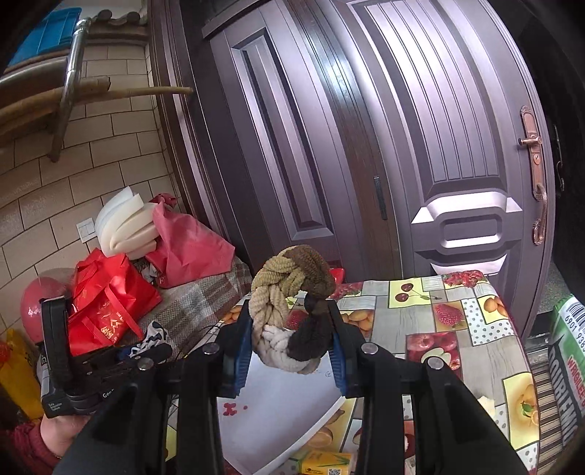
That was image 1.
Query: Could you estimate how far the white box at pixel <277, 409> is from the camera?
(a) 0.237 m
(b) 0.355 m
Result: b
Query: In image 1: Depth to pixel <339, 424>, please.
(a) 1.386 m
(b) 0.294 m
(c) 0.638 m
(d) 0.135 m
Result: b
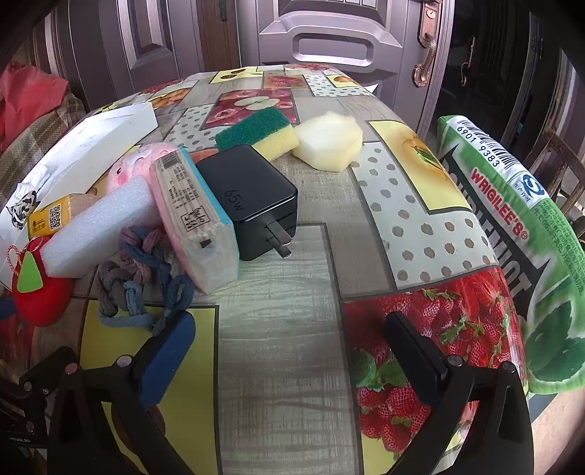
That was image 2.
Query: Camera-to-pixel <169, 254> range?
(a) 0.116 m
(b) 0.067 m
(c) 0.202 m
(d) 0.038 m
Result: a
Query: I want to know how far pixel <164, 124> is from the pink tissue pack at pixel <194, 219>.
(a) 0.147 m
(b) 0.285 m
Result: b
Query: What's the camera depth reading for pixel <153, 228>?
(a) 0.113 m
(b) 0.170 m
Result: a
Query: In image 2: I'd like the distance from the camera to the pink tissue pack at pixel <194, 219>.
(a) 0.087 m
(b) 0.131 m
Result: a
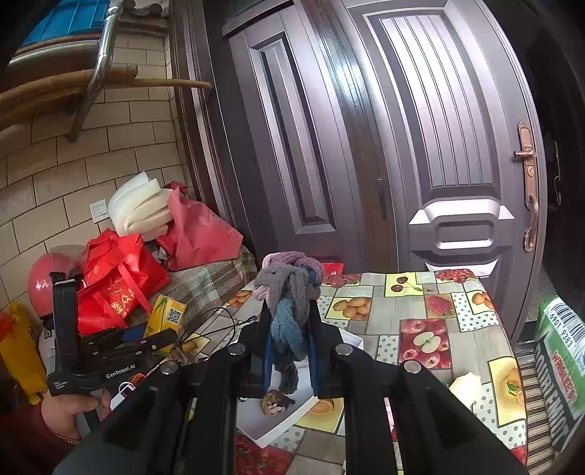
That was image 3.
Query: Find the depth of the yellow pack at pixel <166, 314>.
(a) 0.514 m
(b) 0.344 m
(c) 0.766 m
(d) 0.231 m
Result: d
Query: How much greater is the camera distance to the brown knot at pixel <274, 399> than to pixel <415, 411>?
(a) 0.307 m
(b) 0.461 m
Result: a
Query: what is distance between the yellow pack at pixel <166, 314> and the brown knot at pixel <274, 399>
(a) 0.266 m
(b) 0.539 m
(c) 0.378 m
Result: a
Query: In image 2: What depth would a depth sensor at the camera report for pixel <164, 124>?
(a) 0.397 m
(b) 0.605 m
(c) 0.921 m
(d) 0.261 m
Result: d
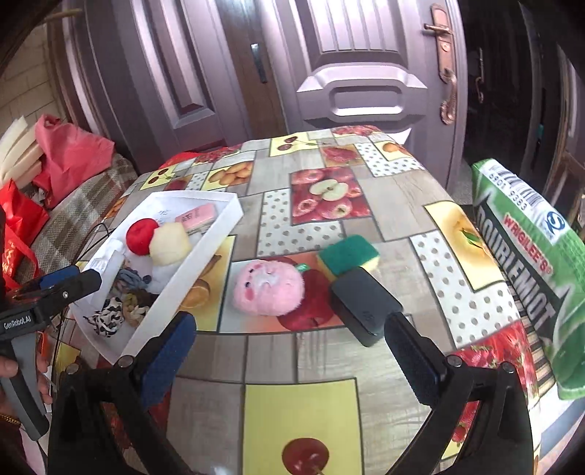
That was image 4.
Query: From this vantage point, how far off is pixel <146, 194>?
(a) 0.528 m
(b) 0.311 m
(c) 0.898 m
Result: a
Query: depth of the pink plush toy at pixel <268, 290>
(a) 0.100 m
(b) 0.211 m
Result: b
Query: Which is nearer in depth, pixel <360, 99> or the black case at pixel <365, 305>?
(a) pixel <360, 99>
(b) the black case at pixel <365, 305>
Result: b
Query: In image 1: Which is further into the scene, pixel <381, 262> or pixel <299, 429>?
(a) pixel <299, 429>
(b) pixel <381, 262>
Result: b
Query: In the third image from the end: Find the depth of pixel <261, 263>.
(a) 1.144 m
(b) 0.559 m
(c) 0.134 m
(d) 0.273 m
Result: c
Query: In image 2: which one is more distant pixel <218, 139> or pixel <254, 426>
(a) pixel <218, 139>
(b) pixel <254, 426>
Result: a
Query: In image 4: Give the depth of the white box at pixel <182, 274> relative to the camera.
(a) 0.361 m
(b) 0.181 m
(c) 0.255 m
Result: c
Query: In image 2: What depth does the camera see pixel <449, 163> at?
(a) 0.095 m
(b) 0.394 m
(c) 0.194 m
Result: b
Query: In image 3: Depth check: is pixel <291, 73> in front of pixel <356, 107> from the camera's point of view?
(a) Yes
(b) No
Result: b
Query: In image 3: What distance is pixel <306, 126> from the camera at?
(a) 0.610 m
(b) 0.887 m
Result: b
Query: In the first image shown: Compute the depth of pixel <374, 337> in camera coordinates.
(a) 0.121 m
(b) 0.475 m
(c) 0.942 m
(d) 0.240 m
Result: b
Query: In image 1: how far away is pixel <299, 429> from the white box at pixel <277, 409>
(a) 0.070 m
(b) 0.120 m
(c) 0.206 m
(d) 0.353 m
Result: a
